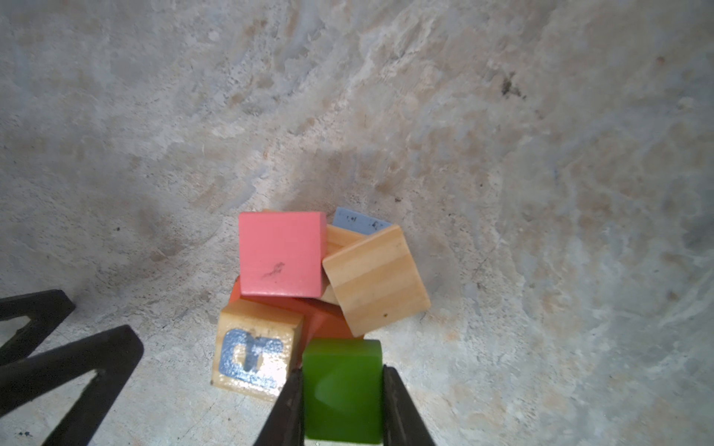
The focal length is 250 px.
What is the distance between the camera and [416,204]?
0.421 feet

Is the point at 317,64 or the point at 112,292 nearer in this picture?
the point at 317,64

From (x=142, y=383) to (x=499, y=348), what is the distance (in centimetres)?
20.7

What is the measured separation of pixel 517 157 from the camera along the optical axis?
0.400 feet

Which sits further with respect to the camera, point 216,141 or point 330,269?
point 216,141

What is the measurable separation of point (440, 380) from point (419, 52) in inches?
6.21

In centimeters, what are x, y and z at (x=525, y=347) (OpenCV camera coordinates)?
(9.4, 5.2, 13.0)

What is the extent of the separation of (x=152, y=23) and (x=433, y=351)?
220 mm

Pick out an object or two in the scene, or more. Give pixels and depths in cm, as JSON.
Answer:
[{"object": "pink cube", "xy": [281, 253], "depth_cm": 9.1}, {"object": "dark green block", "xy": [342, 398], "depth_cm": 8.4}, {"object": "tilted tan block", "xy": [376, 280], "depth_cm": 8.9}, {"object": "lettered block", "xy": [255, 353], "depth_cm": 9.5}]

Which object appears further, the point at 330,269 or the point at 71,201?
the point at 71,201

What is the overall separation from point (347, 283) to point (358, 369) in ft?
0.089

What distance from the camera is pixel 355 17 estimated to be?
0.123m

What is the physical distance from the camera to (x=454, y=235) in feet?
0.420

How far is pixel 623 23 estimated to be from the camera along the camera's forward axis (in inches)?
4.46

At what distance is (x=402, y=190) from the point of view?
0.128 m

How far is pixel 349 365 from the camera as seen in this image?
8.6 cm

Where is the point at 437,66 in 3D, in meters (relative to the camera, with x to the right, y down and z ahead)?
(0.045, -0.079, 0.122)

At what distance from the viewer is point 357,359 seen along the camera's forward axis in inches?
3.37
